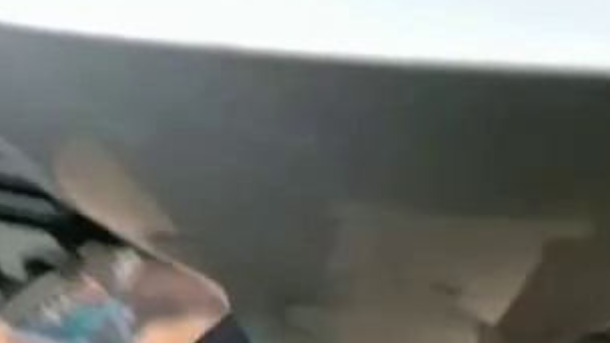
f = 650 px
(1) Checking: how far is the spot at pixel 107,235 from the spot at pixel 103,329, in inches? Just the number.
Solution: 6
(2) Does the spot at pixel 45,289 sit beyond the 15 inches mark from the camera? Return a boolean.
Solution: true
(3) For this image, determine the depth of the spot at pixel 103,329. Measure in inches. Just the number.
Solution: 20
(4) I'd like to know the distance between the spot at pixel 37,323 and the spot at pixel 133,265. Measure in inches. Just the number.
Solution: 4
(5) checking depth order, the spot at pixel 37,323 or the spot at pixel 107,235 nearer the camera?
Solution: spot at pixel 37,323
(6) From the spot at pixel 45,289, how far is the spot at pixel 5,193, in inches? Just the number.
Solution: 8
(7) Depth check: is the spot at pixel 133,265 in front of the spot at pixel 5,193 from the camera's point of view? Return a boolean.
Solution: true
